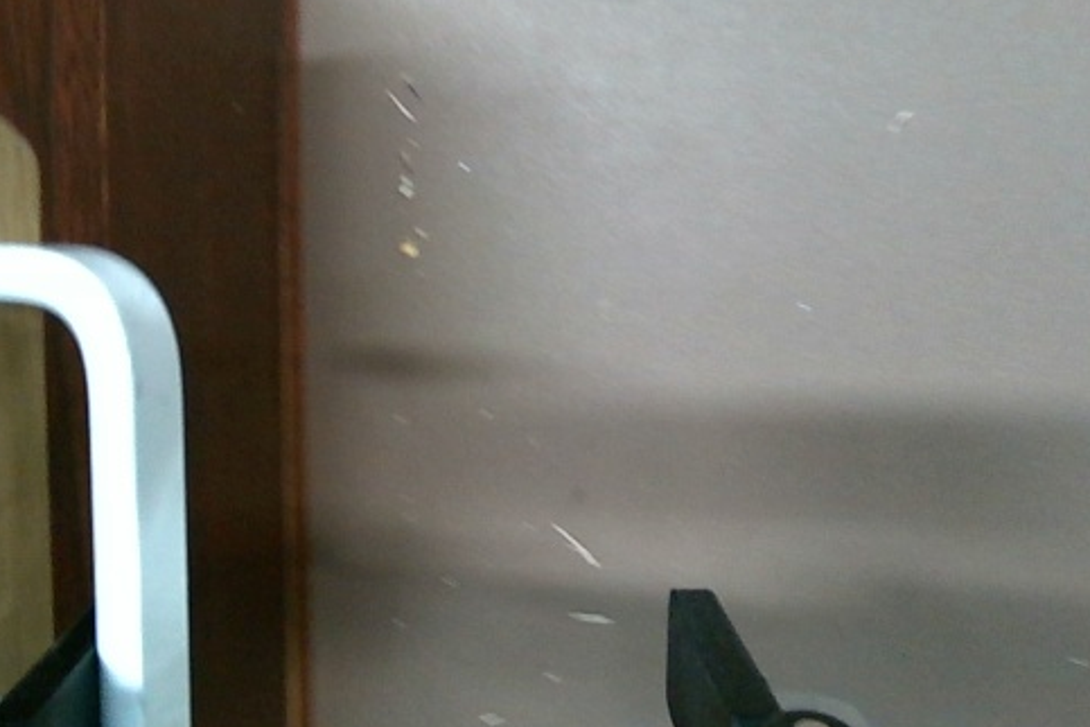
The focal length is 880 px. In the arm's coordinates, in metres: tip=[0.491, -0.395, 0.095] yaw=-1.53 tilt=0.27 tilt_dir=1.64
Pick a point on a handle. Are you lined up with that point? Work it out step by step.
Handle: pixel (134, 506)
Spot straight below the gripper: (526, 461)
Offset right in the image ≈ -0.025 m
Offset up in the image ≈ 0.036 m (as if seen from straight overhead; perspective puts the point's pixel below the landing spot)
Image right, in the arm's axes = (cos(yaw), sin(yaw)) = (cos(-1.53), sin(-1.53)) = (0.041, -0.999)
Image up, in the arm's axes = (-sin(yaw), cos(yaw)) = (0.999, 0.041)
Move = offset right × image right + offset up × image up = -0.025 × (0.041, -0.999) + 0.036 × (0.999, 0.041) = (0.035, 0.026) m
Goal = tip + move = (0.491, -0.395) + (0.035, 0.026) = (0.526, -0.369) m
Distance to move = √(0.035² + 0.026²) = 0.044 m
Lined up (within 0.02 m)? 0.044 ≥ 0.02, so no
